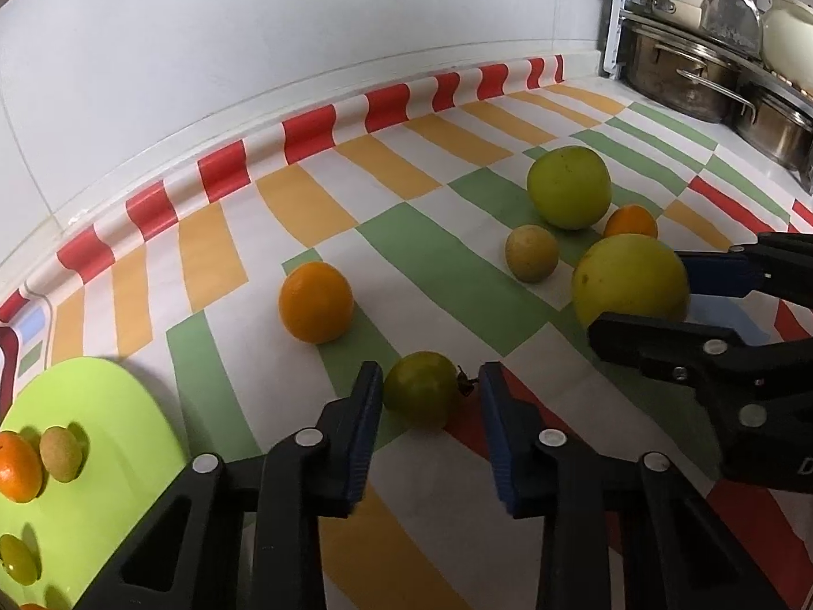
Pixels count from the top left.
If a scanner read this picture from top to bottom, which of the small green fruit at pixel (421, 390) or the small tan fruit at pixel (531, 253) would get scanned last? the small green fruit
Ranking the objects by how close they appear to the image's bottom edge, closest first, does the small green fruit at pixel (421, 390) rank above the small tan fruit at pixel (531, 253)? yes
